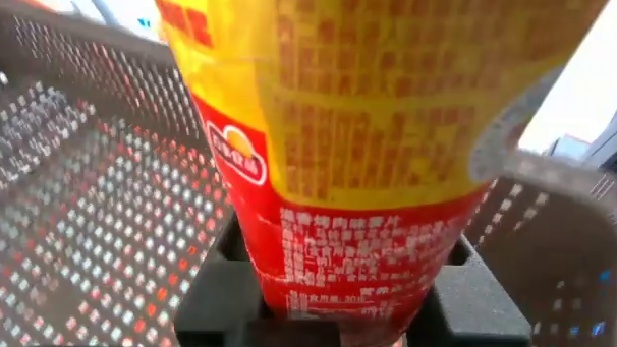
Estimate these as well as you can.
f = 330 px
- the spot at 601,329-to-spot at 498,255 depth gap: 65 millimetres
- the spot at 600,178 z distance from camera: 156 millimetres
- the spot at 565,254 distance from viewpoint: 161 millimetres
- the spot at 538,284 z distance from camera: 177 millimetres
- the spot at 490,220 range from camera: 184 millimetres
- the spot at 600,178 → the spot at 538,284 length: 62 millimetres
